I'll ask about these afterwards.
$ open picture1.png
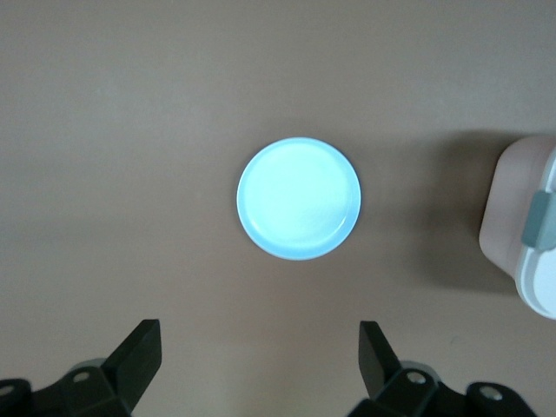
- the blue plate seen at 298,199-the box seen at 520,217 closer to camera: the box
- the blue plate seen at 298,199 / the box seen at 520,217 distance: 292 millimetres
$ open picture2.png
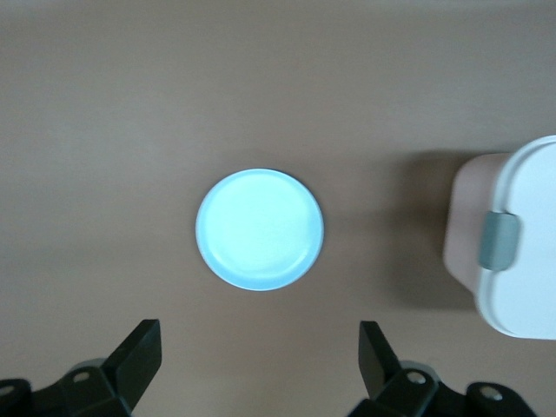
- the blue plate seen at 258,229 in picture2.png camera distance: 512 millimetres
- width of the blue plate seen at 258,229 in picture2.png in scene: 190 millimetres
